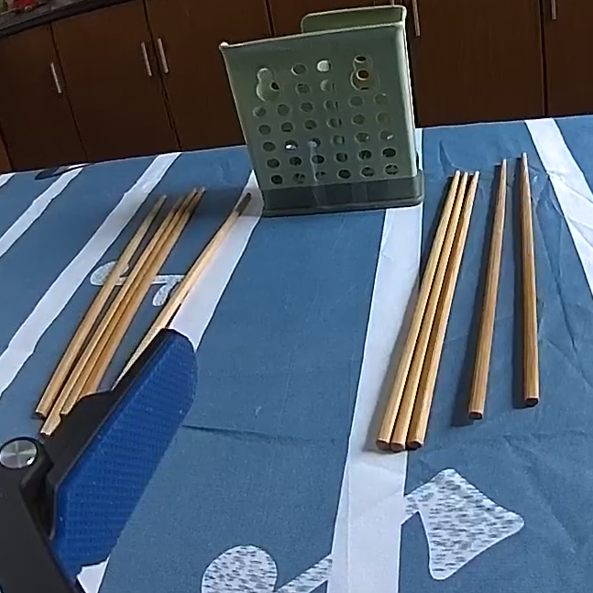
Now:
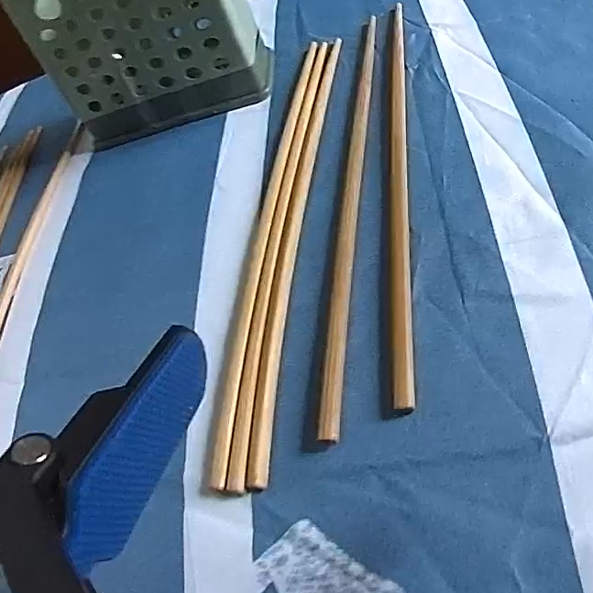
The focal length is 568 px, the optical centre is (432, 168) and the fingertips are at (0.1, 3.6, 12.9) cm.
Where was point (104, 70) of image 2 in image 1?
[296, 152]
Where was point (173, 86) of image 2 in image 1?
[349, 179]
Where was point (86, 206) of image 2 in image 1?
[256, 254]
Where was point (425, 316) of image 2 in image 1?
[546, 350]
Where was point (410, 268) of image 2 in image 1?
[536, 321]
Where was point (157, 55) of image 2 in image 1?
[344, 151]
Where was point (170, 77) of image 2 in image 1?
[348, 171]
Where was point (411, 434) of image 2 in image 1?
[535, 418]
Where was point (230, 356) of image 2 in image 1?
[397, 362]
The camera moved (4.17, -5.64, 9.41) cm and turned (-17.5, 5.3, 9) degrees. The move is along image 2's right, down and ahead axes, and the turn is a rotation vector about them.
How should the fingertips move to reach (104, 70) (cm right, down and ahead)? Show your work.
Match in image 1: (296, 152)
Lens distortion: too large to triangulate
Estimated depth ~ 28.1 cm
Right of the camera ~ -18.7 cm
Down from the camera ~ -5.6 cm
Offset = (right, down, depth) - fingertips = (-18.7, -5.6, 28.1) - (0.1, 3.6, 12.9) = (-18.8, -9.2, 15.2) cm
If I closed now, would that point be between the fingertips? no
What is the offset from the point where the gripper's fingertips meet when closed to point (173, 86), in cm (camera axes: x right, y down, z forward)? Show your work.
Match in image 1: (349, 179)
Lens distortion: too large to triangulate
Estimated depth ~ 29.9 cm
Right of the camera ~ -14.9 cm
Down from the camera ~ -4.7 cm
Offset = (right, down, depth) - fingertips = (-14.9, -4.7, 29.9) - (0.1, 3.6, 12.9) = (-15.0, -8.3, 17.0) cm
If I closed now, would that point be between the fingertips? no
